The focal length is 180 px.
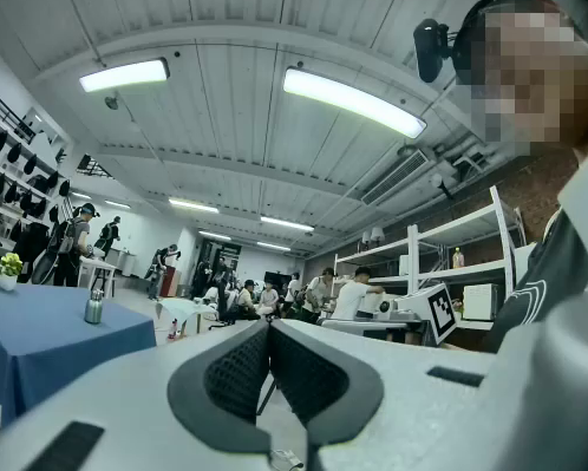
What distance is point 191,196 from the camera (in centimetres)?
401.6

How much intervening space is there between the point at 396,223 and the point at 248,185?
9.699ft

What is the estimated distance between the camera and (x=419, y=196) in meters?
2.442

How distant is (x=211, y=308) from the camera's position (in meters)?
1.858

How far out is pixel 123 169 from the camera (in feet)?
9.266

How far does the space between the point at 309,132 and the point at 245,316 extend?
3.405 m

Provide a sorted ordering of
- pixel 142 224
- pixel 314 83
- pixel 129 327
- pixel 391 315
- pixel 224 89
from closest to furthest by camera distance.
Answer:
pixel 391 315 < pixel 129 327 < pixel 314 83 < pixel 224 89 < pixel 142 224

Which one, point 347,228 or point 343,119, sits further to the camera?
point 347,228

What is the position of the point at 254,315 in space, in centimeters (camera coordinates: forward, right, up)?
(338.7, -77.3, -165.2)

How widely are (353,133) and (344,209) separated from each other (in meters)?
1.941

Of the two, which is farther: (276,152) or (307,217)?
(307,217)

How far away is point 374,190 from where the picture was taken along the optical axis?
2.533m

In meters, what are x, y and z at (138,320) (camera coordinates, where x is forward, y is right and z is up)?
(0.664, -0.792, -0.456)

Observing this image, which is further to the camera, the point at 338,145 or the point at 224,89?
the point at 338,145

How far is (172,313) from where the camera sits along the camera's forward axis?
1.329 m

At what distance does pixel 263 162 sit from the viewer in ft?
8.464

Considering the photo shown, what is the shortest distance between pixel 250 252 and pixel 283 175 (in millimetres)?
3364

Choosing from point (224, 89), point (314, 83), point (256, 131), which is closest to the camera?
point (314, 83)

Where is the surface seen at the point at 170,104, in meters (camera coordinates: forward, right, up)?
(1.527, -1.421, 1.608)

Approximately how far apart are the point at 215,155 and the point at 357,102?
2.179 metres

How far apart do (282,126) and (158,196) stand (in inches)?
164.09

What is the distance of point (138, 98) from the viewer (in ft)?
4.429

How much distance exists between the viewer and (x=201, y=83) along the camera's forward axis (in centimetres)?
132.5
